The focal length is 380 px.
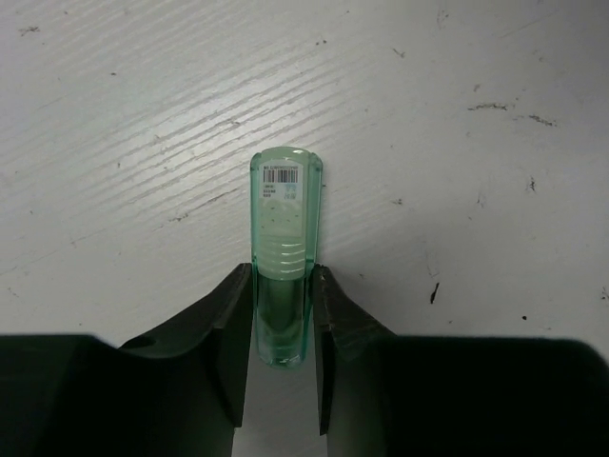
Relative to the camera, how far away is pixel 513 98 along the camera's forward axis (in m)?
0.15

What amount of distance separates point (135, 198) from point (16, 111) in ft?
0.19

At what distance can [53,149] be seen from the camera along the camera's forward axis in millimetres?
148

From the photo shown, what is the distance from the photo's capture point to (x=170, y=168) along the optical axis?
14.9 cm

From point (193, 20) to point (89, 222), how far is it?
0.09 metres

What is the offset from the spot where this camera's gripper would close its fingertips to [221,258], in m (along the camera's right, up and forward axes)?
(-0.026, 0.006, 0.003)

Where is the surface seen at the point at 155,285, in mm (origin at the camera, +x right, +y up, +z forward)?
(-58, -22, 153)

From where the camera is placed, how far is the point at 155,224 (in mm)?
151

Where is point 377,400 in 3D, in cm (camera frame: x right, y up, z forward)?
(0.8, -1.8, 3.9)

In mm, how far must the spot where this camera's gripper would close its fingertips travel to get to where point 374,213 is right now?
44

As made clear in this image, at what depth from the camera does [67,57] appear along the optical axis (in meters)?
0.14

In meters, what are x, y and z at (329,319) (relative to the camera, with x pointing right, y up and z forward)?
(0.008, -0.021, 0.091)

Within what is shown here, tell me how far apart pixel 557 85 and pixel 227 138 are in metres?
0.13

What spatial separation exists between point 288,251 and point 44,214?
10.1 centimetres

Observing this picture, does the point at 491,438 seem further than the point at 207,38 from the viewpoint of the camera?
No

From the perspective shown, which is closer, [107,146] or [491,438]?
[491,438]

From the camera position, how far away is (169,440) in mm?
61

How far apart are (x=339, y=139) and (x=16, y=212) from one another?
13.4 cm

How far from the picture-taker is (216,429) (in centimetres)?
8.1

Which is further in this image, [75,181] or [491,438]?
[75,181]

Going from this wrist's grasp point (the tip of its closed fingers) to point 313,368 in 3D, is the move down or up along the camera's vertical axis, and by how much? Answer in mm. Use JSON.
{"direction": "down", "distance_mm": 41}

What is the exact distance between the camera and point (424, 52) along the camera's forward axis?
14.6 cm

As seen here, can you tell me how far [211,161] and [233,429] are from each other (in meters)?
0.10

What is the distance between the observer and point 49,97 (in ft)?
0.48

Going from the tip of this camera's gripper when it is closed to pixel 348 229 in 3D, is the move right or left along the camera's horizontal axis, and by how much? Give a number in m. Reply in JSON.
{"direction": "right", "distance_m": 0.026}
